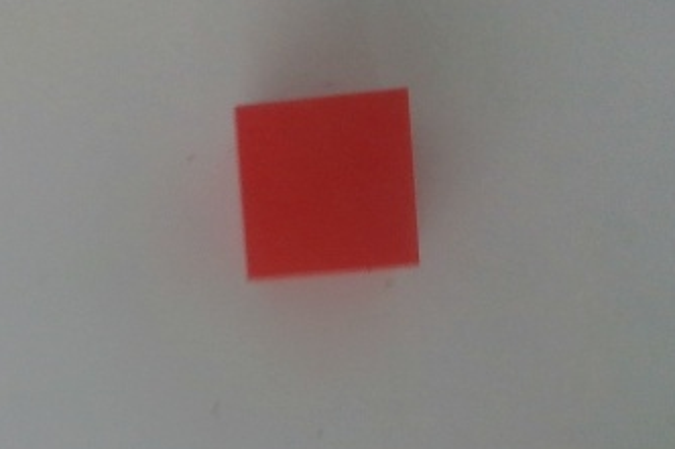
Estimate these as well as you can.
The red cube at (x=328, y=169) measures 4.5 centimeters across.
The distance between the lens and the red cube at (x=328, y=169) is 24.6 centimeters.
